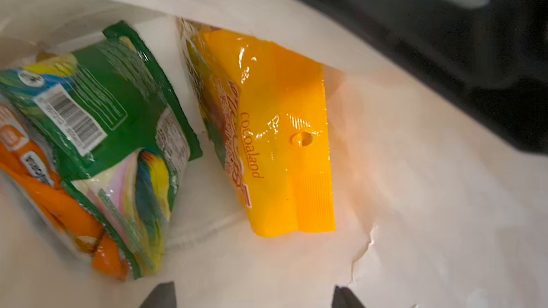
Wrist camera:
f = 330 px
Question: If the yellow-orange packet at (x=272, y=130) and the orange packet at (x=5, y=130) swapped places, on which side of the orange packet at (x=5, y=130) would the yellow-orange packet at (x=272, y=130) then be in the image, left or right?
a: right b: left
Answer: b

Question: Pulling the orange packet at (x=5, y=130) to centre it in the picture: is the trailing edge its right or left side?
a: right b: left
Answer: b

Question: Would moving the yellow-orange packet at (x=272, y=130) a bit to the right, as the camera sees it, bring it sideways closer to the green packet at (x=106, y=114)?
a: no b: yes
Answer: a

